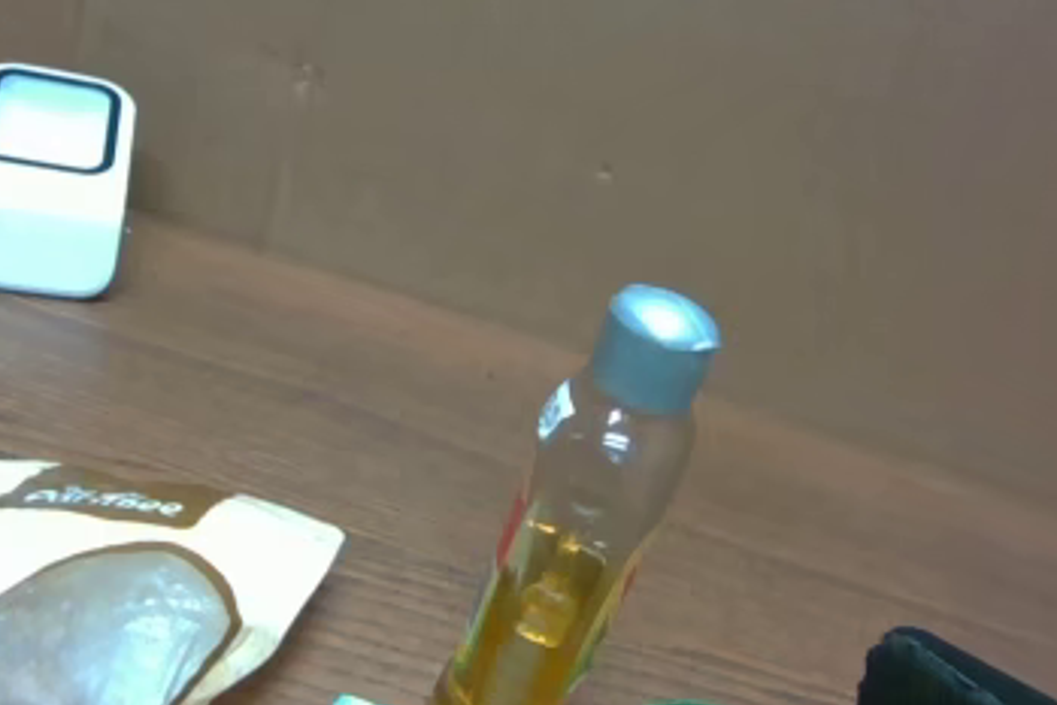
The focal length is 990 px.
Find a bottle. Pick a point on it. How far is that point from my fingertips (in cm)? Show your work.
Where the fingertips would meet: pixel (389, 673), depth ~ 9.5 cm
Bottle: pixel (613, 434), depth ~ 27.0 cm
Forward = object depth - fingertip depth = 27.0 - 9.5 = 17.5 cm
Right of the fingertips ~ 6.1 cm
Down from the fingertips ~ -0.2 cm
Total distance = sqrt(forward**2 + right**2 + down**2) = sqrt(17.5**2 + 6.1**2 + (-0.2)**2) = 18.5 cm
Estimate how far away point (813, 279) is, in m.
0.590
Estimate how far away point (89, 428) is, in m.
0.432
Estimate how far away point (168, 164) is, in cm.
64.9
